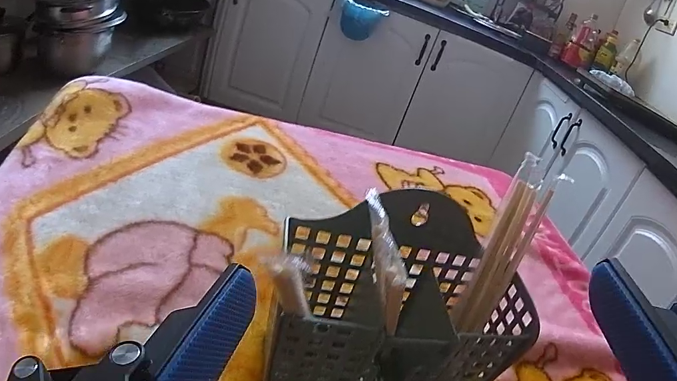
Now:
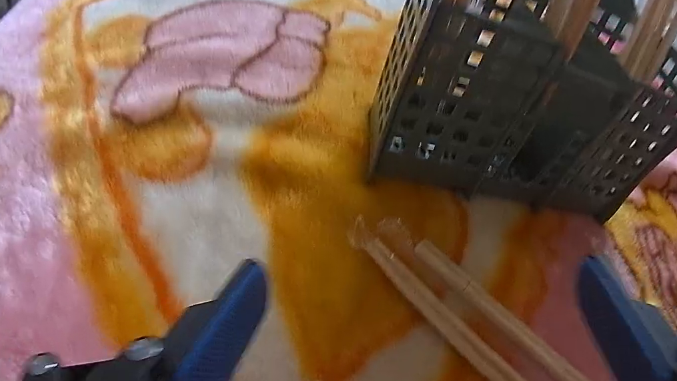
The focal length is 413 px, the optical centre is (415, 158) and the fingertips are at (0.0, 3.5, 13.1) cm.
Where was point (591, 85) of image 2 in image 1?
[420, 344]
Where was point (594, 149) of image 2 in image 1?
[437, 374]
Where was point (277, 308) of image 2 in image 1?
out of view
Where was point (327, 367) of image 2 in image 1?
out of view
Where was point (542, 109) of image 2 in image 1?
[385, 357]
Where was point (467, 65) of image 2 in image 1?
[314, 344]
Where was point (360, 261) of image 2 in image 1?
out of view
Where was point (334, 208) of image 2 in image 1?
out of view
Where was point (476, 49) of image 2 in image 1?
[317, 338]
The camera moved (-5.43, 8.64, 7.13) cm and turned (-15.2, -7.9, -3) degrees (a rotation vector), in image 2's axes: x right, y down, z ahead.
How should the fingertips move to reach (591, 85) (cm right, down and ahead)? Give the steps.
Same point in image 1: (420, 344)
Lens distortion: too large to triangulate
Estimated depth ~ 18.6 cm
Right of the camera ~ 8.6 cm
Down from the camera ~ -3.6 cm
Offset = (right, down, depth) - fingertips = (8.6, -3.6, 18.6) - (0.0, 3.5, 13.1) = (8.6, -7.1, 5.5) cm
If I closed now, would that point be between the fingertips? no
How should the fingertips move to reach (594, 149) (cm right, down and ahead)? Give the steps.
Same point in image 1: (437, 374)
Lens distortion: too large to triangulate
Estimated depth ~ 21.9 cm
Right of the camera ~ 10.2 cm
Down from the camera ~ -0.5 cm
Offset = (right, down, depth) - fingertips = (10.2, -0.5, 21.9) - (0.0, 3.5, 13.1) = (10.2, -4.0, 8.8) cm
If I closed now, would that point be between the fingertips? no
